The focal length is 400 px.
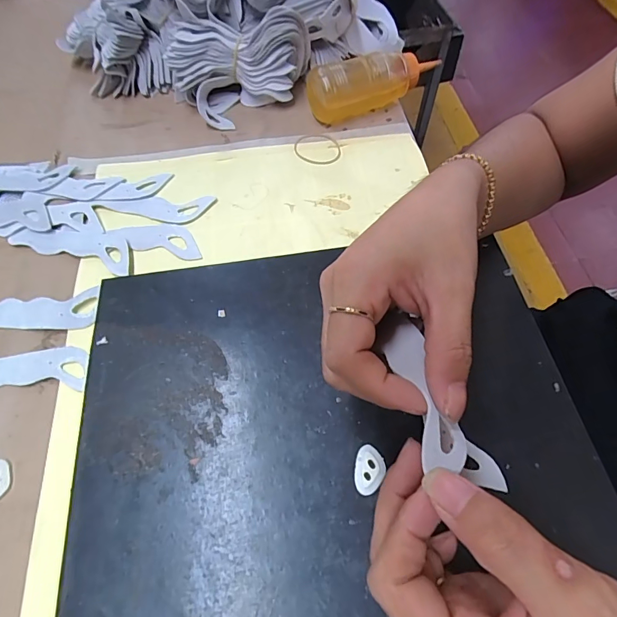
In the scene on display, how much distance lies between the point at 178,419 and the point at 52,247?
200mm

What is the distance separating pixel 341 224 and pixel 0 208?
304 millimetres

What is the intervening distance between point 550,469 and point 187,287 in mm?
264

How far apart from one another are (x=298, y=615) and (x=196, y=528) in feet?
0.224

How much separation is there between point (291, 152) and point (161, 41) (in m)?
0.204

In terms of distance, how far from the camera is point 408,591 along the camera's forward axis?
0.136 m

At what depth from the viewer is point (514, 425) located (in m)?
0.245

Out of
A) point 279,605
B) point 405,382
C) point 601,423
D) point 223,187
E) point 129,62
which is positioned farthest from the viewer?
point 129,62

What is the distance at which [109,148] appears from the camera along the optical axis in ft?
1.329

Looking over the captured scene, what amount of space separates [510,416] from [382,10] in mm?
442

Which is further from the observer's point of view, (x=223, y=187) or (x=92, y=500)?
(x=223, y=187)

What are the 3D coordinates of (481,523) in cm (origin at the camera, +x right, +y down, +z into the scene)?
(5.7, 7.1, 13.2)

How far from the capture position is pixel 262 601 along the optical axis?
0.670ft

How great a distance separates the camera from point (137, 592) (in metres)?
0.205

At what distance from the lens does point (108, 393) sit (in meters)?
0.257

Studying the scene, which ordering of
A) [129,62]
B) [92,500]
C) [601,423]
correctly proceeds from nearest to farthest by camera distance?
[92,500] → [601,423] → [129,62]

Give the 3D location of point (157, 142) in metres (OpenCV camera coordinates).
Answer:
(-0.153, -0.169, 0.407)

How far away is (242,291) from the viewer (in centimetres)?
29.4

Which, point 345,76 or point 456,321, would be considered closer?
point 456,321

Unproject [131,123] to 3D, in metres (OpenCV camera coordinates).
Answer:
(-0.188, -0.197, 0.426)

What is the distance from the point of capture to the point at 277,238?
1.158 ft

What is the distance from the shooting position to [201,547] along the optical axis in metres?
0.216

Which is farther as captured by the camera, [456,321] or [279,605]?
[279,605]
